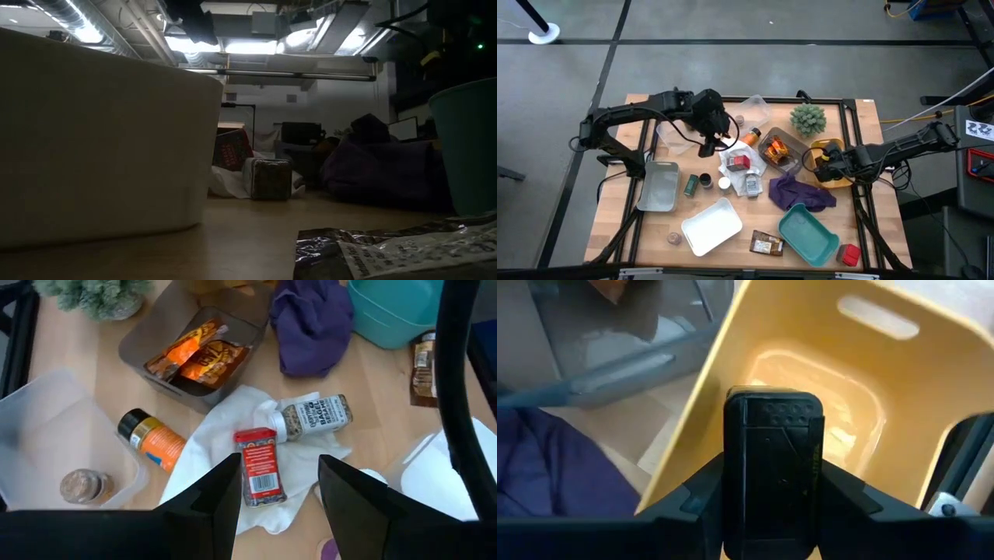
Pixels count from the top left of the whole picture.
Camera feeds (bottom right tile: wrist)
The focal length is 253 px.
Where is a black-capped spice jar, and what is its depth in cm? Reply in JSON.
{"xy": [773, 451], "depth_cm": 8.1}
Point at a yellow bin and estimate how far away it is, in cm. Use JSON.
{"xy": [808, 381], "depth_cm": 19.8}
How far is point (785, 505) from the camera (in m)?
0.082
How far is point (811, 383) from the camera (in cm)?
19.8
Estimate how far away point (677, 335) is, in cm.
19.7
